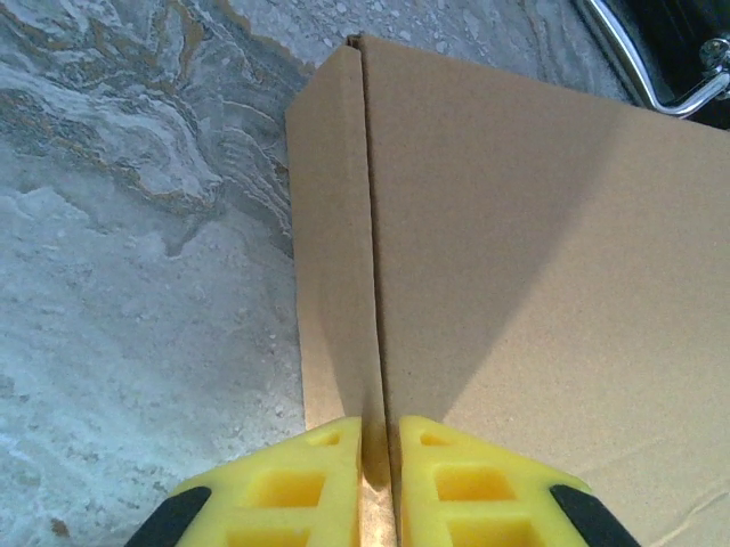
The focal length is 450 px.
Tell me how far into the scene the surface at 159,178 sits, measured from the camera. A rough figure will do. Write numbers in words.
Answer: eleven centimetres
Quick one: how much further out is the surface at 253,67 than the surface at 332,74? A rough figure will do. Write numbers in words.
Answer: two centimetres
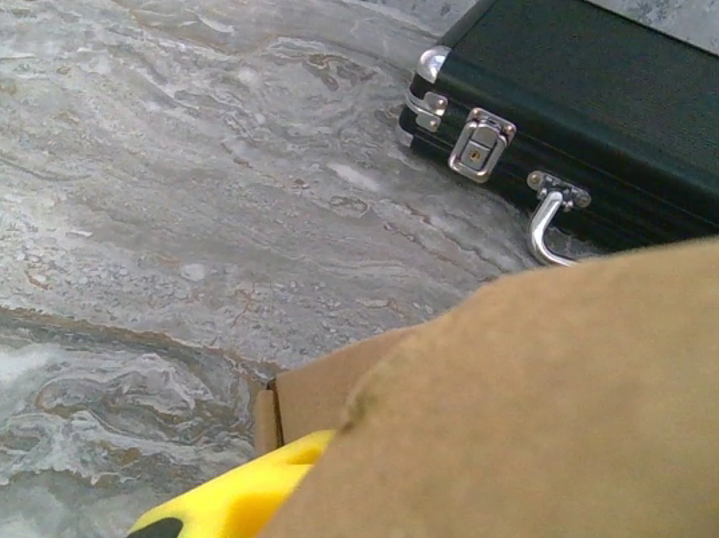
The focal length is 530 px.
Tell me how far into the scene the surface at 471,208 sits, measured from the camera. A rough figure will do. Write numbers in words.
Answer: thirty-one centimetres
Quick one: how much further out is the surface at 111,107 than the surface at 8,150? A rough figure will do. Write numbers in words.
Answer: four centimetres
